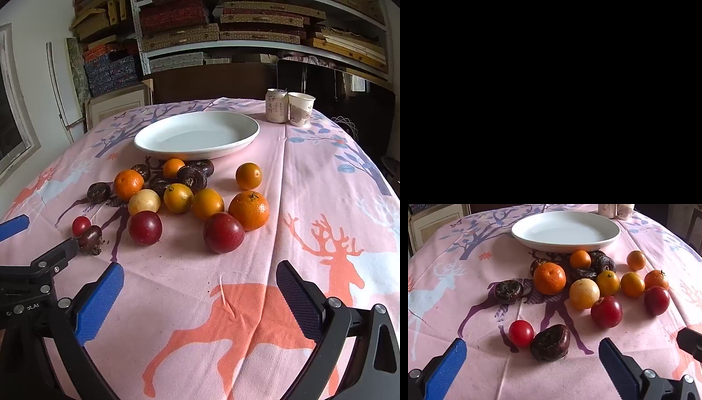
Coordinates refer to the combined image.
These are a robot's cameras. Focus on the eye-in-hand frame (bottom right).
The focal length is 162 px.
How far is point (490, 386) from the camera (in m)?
0.147
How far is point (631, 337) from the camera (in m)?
0.166
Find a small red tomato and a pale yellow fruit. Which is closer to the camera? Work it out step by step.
Small red tomato: at (521, 333), depth ≈ 16.9 cm
Pale yellow fruit: at (584, 294), depth ≈ 19.3 cm
Compare the depths: 16.9 < 19.3
Answer: small red tomato
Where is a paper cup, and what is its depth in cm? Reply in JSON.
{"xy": [625, 206], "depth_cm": 40.8}
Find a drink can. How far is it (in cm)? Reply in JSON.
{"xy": [607, 204], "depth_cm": 43.1}
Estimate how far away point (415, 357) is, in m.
0.175
